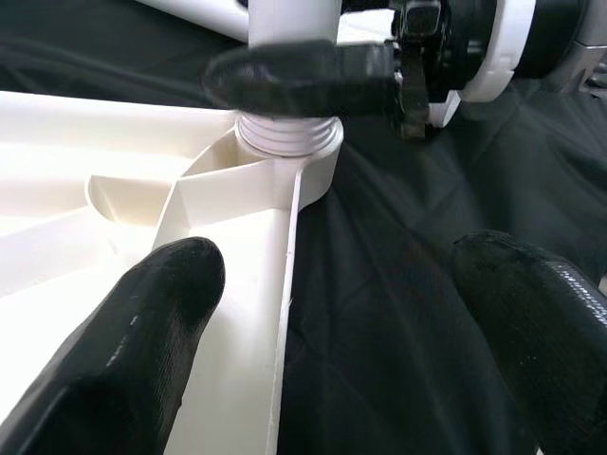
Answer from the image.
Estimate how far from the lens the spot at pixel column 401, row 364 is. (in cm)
19.4 cm

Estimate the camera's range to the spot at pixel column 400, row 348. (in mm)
199 mm

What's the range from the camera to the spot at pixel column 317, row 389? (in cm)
18.2 cm

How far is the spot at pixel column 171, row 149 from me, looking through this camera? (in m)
0.233 m

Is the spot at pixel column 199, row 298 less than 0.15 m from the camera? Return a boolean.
true

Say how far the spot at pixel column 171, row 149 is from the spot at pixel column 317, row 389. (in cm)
15.9 cm

